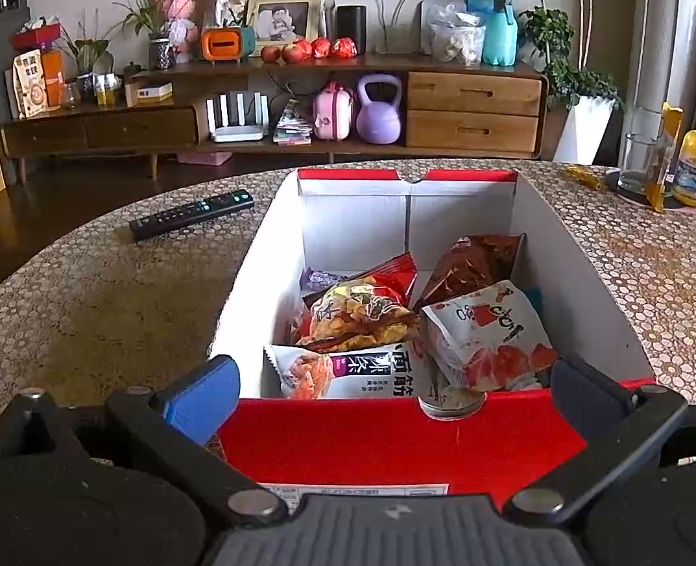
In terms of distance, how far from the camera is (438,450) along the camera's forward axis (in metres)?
0.204

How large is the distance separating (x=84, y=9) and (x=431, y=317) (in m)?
2.404

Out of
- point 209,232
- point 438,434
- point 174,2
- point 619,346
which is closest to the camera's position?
point 438,434

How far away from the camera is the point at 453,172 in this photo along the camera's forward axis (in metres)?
0.410

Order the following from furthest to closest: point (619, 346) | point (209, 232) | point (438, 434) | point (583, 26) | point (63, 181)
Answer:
point (63, 181)
point (583, 26)
point (209, 232)
point (619, 346)
point (438, 434)

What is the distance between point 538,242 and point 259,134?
1677mm

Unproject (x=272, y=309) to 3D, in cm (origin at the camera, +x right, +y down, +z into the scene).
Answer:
(-5.3, 1.9, 33.9)

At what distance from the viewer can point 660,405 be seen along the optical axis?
0.260 ft

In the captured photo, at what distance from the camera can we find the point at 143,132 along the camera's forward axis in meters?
1.807

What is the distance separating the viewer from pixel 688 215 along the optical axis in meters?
0.558

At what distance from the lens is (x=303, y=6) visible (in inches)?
69.30

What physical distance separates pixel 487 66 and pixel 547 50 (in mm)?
261

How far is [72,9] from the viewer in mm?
1817

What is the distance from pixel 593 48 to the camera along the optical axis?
60.99 inches

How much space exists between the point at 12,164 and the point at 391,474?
2539mm

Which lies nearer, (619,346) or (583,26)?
(619,346)

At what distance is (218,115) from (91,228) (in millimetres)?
1445

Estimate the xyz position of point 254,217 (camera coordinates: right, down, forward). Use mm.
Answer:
(-114, -78, 580)

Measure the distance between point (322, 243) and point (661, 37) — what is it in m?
1.634

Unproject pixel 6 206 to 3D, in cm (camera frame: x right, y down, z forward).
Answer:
(-158.9, -30.7, 181.9)

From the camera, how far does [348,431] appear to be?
7.90 inches

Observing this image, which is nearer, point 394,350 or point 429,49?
point 394,350

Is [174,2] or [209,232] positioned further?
[174,2]
